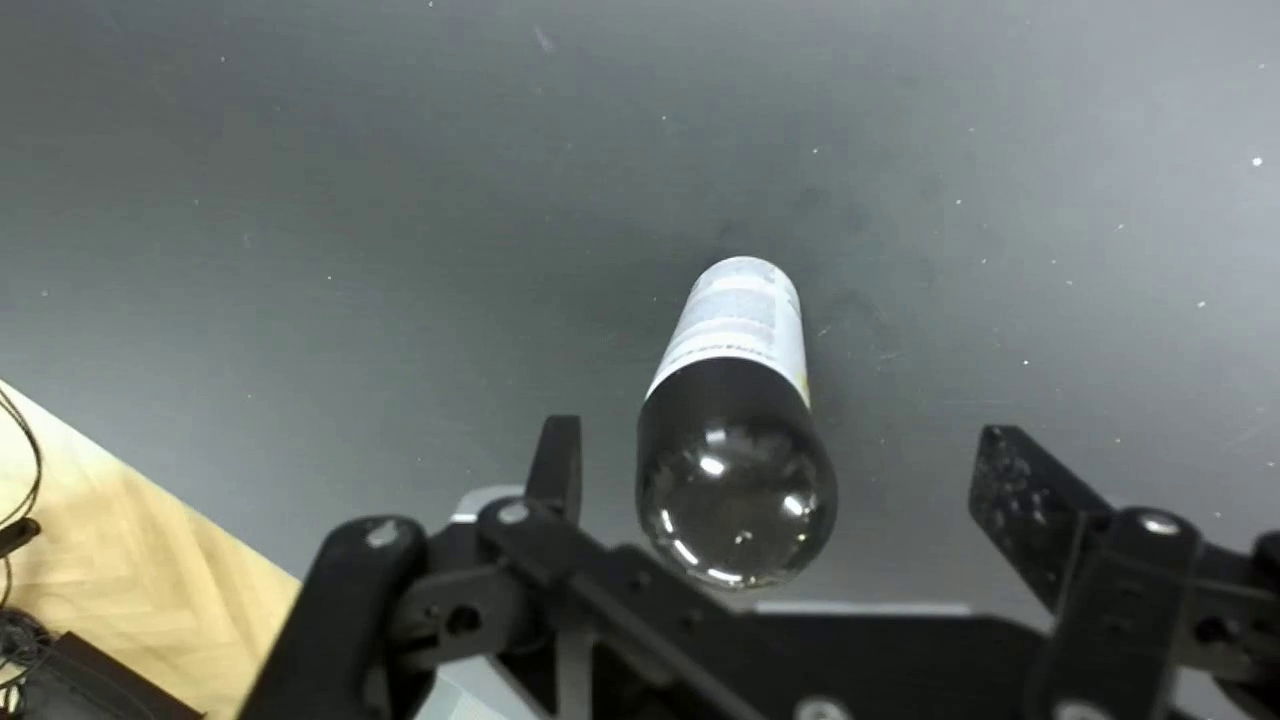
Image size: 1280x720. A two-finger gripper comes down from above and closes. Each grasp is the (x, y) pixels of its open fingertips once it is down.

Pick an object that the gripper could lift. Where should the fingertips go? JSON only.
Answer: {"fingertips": [[602, 398], [874, 514]]}

